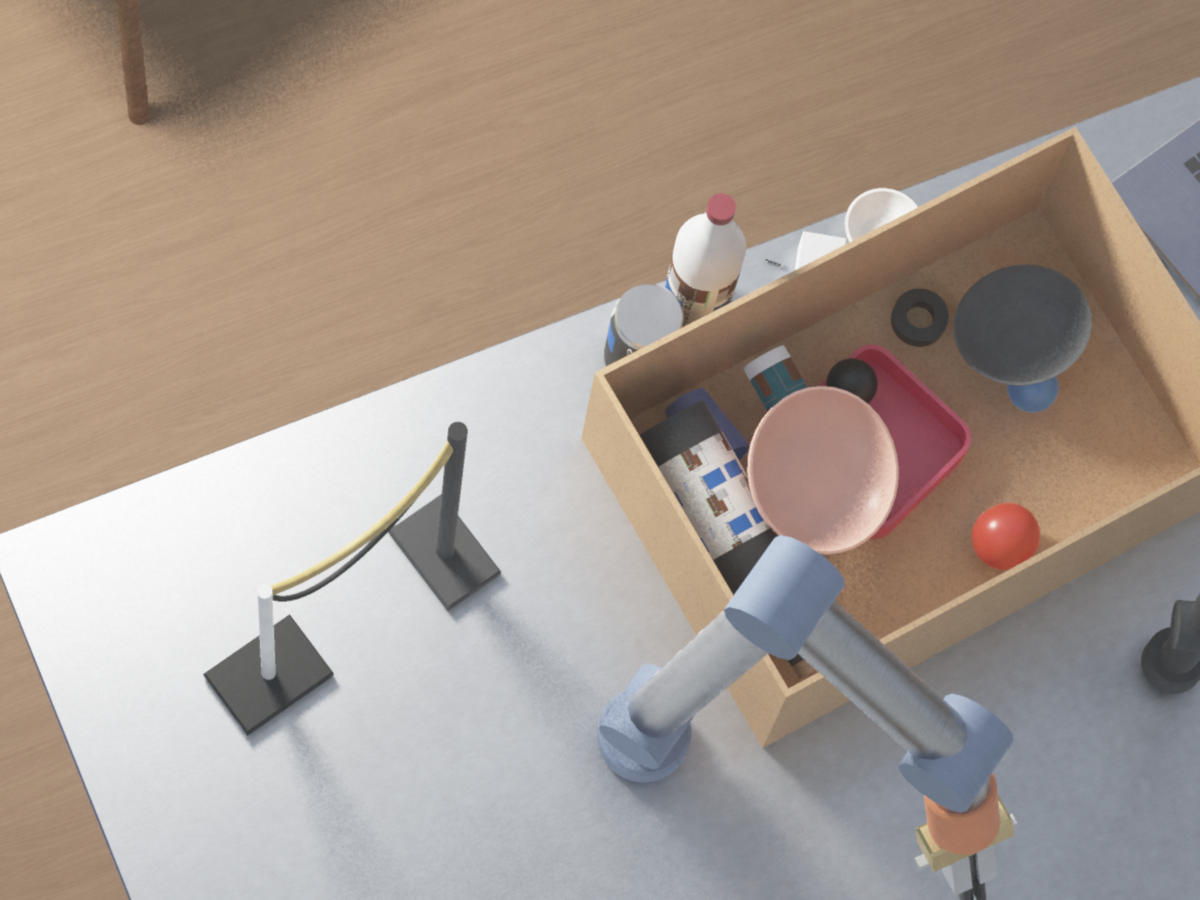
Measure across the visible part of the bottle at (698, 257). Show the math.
True size ≈ 7.4 cm
Edges: (673, 251), (740, 268)
Size in pixels = √((740 − 673)² + (268 − 251)²) = 69 px
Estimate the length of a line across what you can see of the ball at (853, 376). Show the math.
True size ≈ 5.3 cm
Edges: (831, 368), (876, 386)
Size in pixels = √((876 − 831)² + (386 − 368)²) = 48 px
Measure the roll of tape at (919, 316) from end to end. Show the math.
True size ≈ 6.8 cm
Edges: (906, 343), (932, 291)
Size in pixels = √((932 − 906)² + (343 − 291)²) = 58 px
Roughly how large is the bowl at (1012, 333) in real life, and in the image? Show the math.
True size ≈ 14.7 cm
Edges: (976, 370), (1068, 278)
Size in pixels = √((1068 − 976)² + (370 − 278)²) = 130 px
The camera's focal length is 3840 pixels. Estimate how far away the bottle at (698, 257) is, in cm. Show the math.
Depth = focal length × true size / size in pixels = 3840 × 7.4 / 69 = 411.8 cm
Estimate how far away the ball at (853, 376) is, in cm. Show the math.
Depth = focal length × true size / size in pixels = 3840 × 5.3 / 48 = 424.0 cm
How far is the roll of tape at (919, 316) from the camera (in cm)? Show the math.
Depth = focal length × true size / size in pixels = 3840 × 6.8 / 58 = 450.2 cm
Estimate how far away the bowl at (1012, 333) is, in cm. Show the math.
Depth = focal length × true size / size in pixels = 3840 × 14.7 / 130 = 434.2 cm
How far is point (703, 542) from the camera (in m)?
4.099
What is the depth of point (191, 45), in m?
5.061
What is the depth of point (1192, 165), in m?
4.386
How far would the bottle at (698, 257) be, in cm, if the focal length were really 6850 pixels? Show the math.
Depth = focal length × true size / size in pixels = 6850 × 7.4 / 69 = 734.6 cm
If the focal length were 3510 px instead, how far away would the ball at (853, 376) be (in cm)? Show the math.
Depth = focal length × true size / size in pixels = 3510 × 5.3 / 48 = 387.6 cm
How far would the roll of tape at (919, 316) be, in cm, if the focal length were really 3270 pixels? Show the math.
Depth = focal length × true size / size in pixels = 3270 × 6.8 / 58 = 383.4 cm
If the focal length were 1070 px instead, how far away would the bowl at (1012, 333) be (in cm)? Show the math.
Depth = focal length × true size / size in pixels = 1070 × 14.7 / 130 = 121.0 cm
